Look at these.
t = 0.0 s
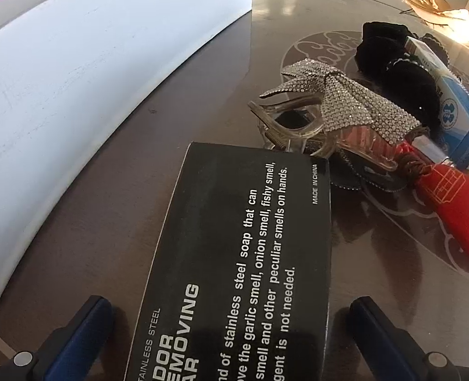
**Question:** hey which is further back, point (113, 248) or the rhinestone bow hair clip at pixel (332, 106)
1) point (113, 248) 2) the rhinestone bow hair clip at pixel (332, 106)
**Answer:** 1

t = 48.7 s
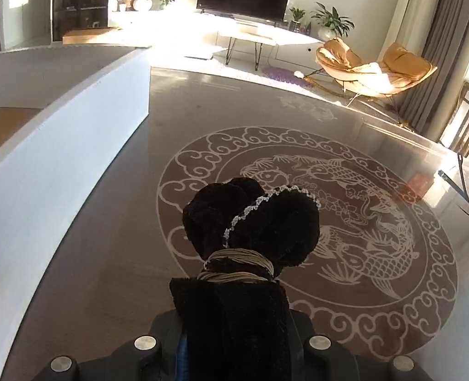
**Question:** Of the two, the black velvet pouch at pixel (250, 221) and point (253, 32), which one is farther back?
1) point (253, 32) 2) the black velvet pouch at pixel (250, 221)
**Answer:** 1

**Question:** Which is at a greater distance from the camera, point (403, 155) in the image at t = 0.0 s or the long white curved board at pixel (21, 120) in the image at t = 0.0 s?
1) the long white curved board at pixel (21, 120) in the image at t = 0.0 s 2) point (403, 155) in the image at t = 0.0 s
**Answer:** 2

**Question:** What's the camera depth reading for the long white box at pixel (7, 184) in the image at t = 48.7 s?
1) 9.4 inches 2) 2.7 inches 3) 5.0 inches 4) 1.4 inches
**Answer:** 3

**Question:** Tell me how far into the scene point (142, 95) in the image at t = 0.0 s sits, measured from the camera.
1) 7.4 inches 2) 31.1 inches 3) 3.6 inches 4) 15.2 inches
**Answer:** 1

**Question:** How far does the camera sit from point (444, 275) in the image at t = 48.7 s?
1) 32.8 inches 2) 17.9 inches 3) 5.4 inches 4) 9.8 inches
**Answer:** 4

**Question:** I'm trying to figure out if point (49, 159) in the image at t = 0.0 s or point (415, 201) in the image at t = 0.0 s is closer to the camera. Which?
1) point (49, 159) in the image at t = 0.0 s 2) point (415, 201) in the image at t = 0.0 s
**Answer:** 1

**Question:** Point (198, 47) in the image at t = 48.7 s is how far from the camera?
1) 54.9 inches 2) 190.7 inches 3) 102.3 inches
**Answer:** 3

